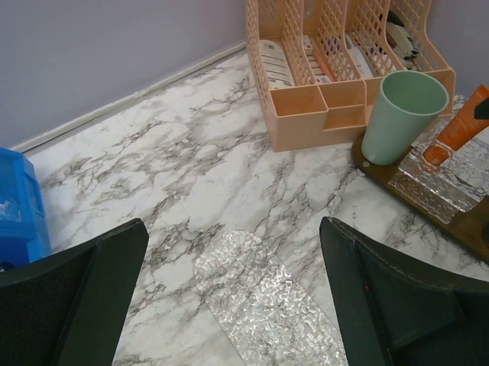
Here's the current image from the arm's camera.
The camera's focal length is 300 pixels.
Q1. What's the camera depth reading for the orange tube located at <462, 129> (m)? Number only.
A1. 0.383

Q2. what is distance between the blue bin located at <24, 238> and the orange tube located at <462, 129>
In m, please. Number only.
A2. 0.583

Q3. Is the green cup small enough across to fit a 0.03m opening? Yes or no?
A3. No.

